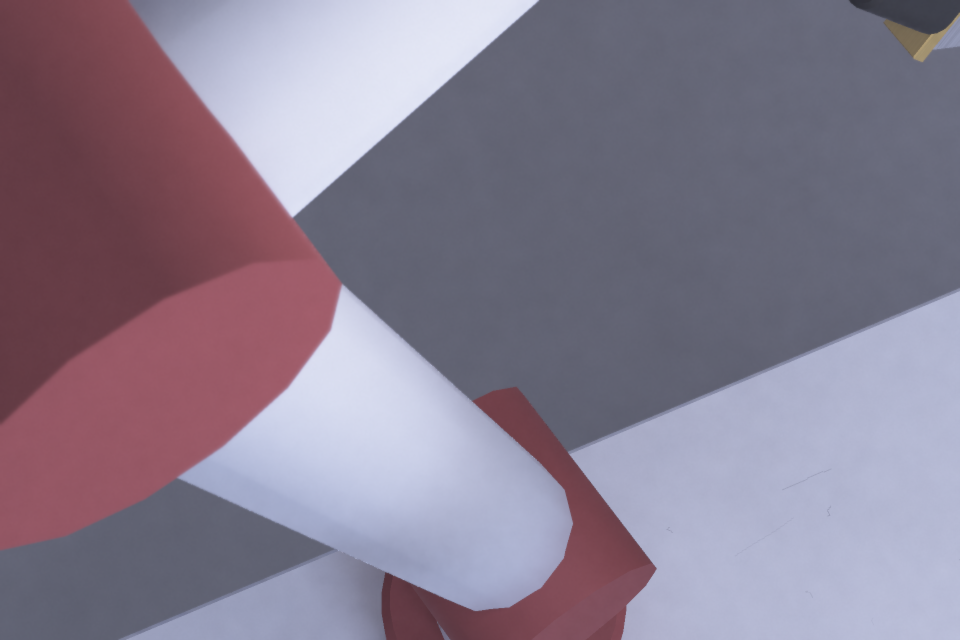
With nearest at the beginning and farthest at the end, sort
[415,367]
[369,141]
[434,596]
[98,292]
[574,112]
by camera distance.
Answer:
1. [98,292]
2. [369,141]
3. [415,367]
4. [434,596]
5. [574,112]

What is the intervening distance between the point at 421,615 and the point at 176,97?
0.59 meters

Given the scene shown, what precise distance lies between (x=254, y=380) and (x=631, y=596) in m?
0.49

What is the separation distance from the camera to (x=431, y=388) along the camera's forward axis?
0.61m

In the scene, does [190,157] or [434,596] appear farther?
[434,596]

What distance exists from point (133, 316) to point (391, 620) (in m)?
0.61

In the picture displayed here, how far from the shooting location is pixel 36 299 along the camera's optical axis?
36.2 centimetres

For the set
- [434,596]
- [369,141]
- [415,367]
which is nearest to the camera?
[369,141]

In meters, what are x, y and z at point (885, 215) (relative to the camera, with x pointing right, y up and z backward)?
(0.361, 0.093, -1.941)

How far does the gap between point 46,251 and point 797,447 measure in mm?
701

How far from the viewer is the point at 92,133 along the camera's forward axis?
376 mm

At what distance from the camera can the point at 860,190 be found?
1950 millimetres

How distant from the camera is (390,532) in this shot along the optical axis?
628mm

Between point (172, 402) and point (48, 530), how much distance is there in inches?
1.50

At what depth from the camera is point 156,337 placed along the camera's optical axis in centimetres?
37.2

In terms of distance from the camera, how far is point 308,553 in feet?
6.00

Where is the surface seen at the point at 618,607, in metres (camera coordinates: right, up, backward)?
(0.056, -0.117, -0.884)

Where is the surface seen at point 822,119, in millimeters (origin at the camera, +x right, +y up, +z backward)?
(310, 182, -1975)

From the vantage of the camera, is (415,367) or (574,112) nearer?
(415,367)

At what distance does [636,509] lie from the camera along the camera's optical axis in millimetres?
1014

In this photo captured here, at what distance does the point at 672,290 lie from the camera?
191.5cm

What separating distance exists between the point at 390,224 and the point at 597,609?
1.11 m

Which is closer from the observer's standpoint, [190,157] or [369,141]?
[190,157]
